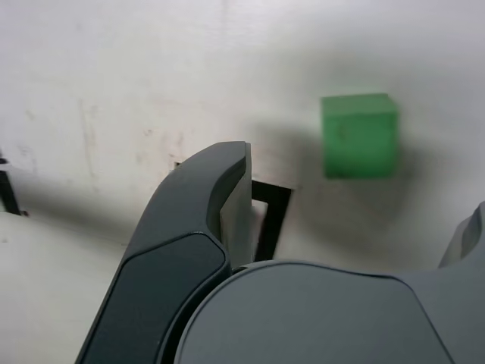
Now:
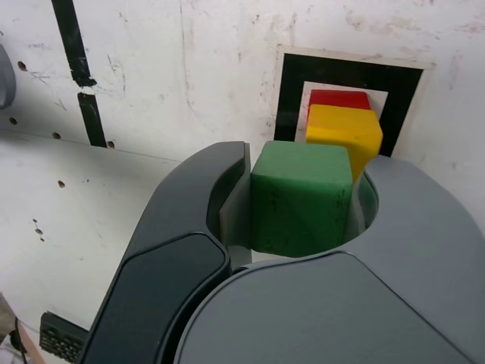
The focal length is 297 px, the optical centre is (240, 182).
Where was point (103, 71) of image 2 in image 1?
[14, 153]
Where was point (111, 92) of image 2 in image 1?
[23, 171]
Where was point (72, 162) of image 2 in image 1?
out of view
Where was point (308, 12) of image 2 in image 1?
[193, 134]
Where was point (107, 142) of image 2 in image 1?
[21, 211]
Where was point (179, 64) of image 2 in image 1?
[85, 157]
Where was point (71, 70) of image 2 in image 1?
out of view
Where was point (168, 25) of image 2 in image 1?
[72, 126]
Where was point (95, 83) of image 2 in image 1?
[6, 161]
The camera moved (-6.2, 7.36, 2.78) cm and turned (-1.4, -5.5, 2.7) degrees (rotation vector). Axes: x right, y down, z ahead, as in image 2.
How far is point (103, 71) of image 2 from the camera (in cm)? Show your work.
Same point in image 1: (14, 153)
Lens distortion: small
Without the rotation = (14, 153) rotated by (1.4, 5.5, -2.7) degrees = (54, 157)
Shift in y = 157 - 71 = 86 px
Pixels from centre = 157 - 182 = -25 px
Depth = (focal length * move down - pixels from centre * move ahead) / shift = (297 * 7.36 - (-25) * 2.78) / 86 = (2185.92 - (-69.5)) / 86 = 2255.42 / 86 = 26.2 cm
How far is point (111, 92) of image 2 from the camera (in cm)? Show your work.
Same point in image 1: (23, 171)
Lens distortion: small
Without the rotation = (23, 171) rotated by (1.4, 5.5, -2.7) degrees = (63, 174)
Shift in y = 174 - 92 = 82 px
Pixels from centre = 174 - 182 = -8 px
Depth = (focal length * move down - pixels from centre * move ahead) / shift = (297 * 7.36 - (-8) * 2.78) / 82 = (2185.92 - (-22.24)) / 82 = 2208.16 / 82 = 26.9 cm
